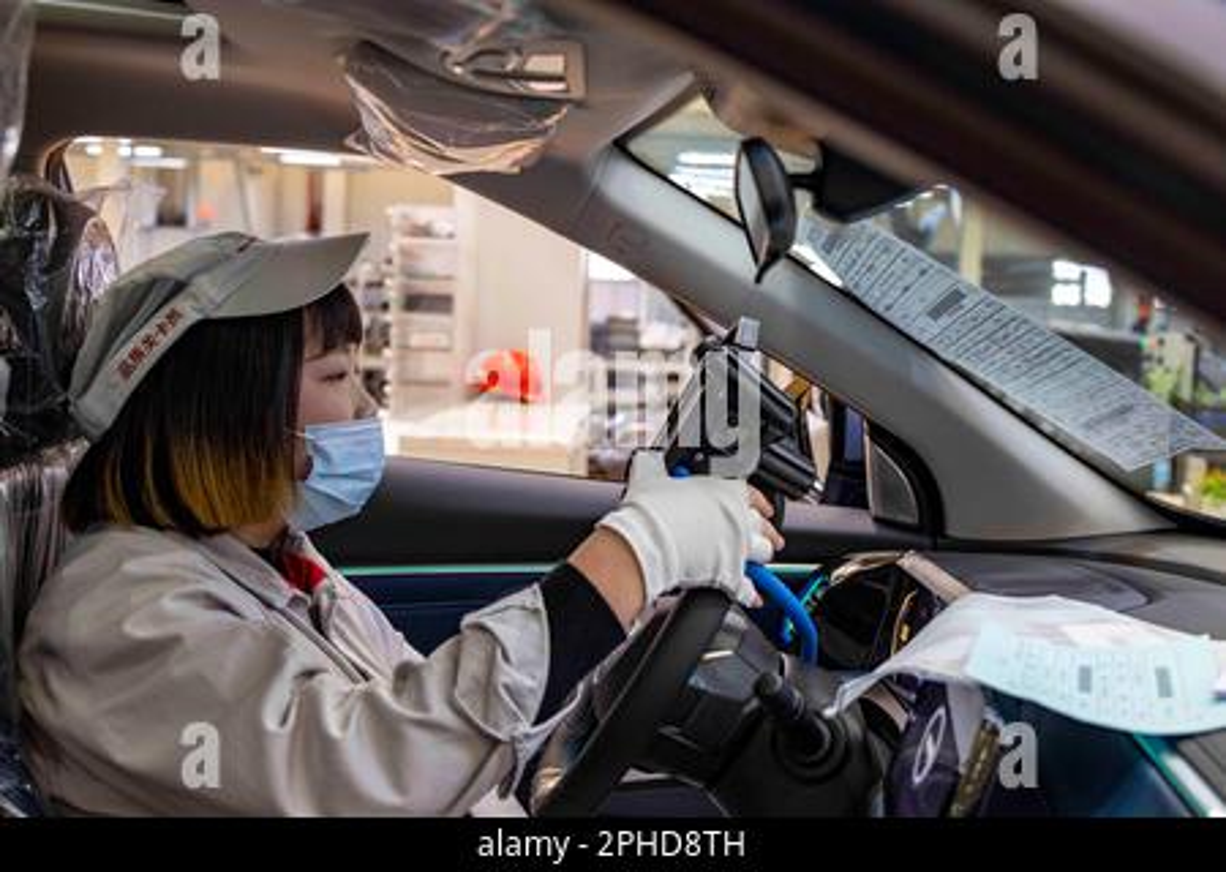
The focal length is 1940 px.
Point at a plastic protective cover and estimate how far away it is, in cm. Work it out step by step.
Pixel: (442, 118)
Endpoints: (355, 96), (546, 143)
Span in pixels = sqrt((546 - 355)^2 + (143 - 96)^2) = 197 px
Physical span: about 21.1 cm
Distance = focal length * physical span / span in pixels = 1940 * 21.1 / 197 = 207.8 cm
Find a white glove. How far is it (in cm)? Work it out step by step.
Pixel: (690, 530)
Endpoints: (627, 494), (764, 562)
Span in pixels = sqrt((764 - 627)^2 + (562 - 494)^2) = 153 px
Physical span: about 11.8 cm
Distance = focal length * physical span / span in pixels = 1940 * 11.8 / 153 = 149.6 cm
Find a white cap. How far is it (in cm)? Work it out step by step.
Pixel: (194, 301)
Endpoints: (69, 388), (366, 235)
Span in pixels = sqrt((366 - 69)^2 + (388 - 235)^2) = 334 px
Physical span: about 28.0 cm
Distance = focal length * physical span / span in pixels = 1940 * 28.0 / 334 = 162.6 cm
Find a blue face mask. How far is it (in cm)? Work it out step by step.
Pixel: (339, 472)
Endpoints: (303, 530), (371, 418)
Span in pixels = sqrt((371 - 303)^2 + (530 - 418)^2) = 131 px
Physical span: about 11.6 cm
Distance = focal length * physical span / span in pixels = 1940 * 11.6 / 131 = 171.8 cm
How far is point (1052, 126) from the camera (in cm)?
107.9
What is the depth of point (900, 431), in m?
2.407
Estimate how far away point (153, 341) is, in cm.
159.3
